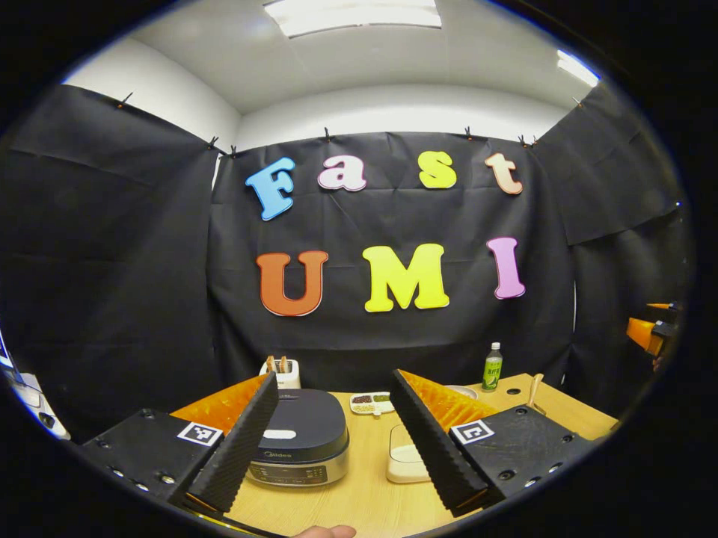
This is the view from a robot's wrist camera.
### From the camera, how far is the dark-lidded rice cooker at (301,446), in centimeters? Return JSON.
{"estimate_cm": 23.1}

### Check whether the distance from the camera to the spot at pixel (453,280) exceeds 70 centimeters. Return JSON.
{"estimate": true}

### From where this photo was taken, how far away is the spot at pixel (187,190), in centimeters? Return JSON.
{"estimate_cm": 86.0}

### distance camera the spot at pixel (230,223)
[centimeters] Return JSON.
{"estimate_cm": 102.2}

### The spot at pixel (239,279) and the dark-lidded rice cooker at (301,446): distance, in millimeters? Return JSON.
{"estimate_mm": 907}

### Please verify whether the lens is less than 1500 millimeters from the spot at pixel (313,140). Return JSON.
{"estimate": true}

